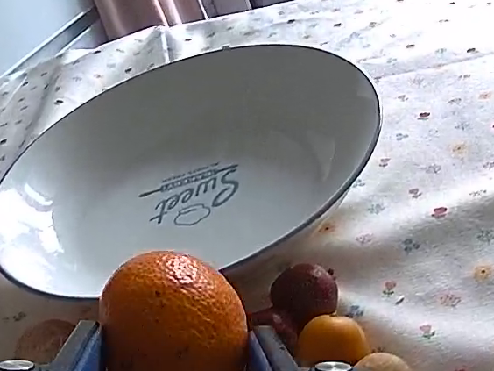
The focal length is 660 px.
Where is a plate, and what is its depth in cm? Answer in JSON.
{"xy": [216, 153], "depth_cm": 36.6}
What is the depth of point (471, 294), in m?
0.232
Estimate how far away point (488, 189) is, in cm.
26.9
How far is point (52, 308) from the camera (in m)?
0.310
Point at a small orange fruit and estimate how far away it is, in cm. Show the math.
Position in the image: (334, 336)
Edge pixels: (298, 340), (367, 340)
Span in pixels = 367 - 298 = 69 px
Real span ≈ 2.4 cm
Depth = focal length · real span / span in pixels = 660 · 2.4 / 69 = 23.0 cm
